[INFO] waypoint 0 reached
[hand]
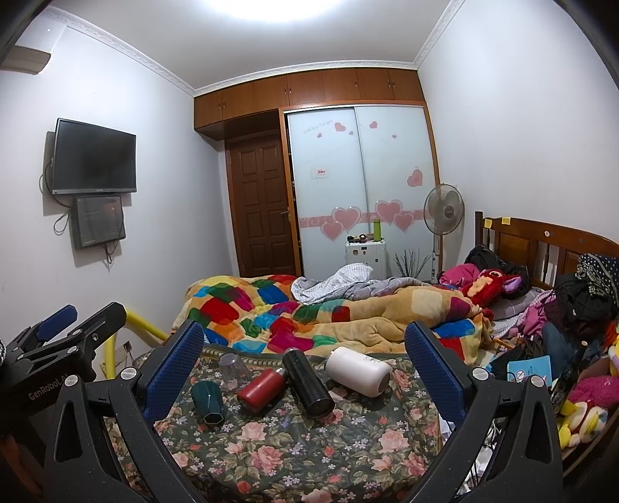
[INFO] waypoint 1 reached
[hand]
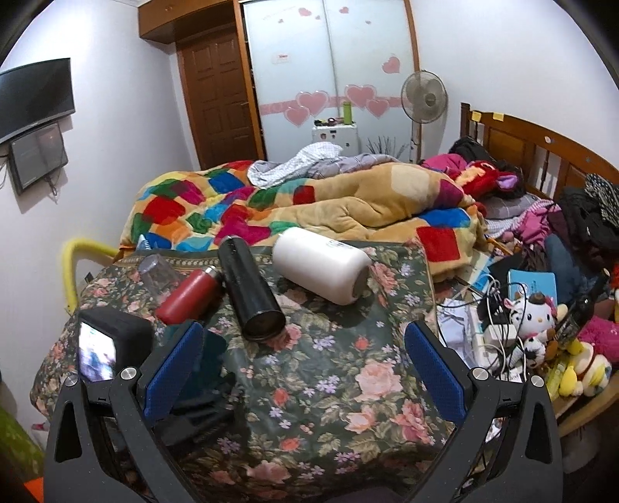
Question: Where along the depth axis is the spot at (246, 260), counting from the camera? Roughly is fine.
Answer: approximately 0.4 metres

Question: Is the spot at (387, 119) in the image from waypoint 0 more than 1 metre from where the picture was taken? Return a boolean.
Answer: true

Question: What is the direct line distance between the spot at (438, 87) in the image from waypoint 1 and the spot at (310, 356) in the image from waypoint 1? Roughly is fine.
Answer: approximately 1.9 metres

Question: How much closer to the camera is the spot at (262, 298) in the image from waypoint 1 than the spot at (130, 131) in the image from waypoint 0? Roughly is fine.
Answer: 1.0 metres

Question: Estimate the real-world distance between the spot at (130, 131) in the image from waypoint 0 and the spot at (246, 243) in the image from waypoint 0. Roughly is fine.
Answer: approximately 2.1 metres

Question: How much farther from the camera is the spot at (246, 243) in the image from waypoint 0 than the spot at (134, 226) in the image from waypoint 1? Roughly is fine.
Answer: 2.4 metres

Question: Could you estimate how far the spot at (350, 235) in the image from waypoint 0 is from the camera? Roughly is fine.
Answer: approximately 2.2 metres

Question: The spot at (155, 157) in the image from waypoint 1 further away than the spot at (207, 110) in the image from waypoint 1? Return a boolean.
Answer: false

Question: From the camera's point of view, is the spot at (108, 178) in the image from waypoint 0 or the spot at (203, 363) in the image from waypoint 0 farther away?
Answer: the spot at (108, 178) in the image from waypoint 0

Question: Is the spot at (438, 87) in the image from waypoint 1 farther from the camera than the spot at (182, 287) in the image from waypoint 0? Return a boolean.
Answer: false

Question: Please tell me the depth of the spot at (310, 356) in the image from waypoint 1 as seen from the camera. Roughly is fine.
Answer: approximately 0.3 metres

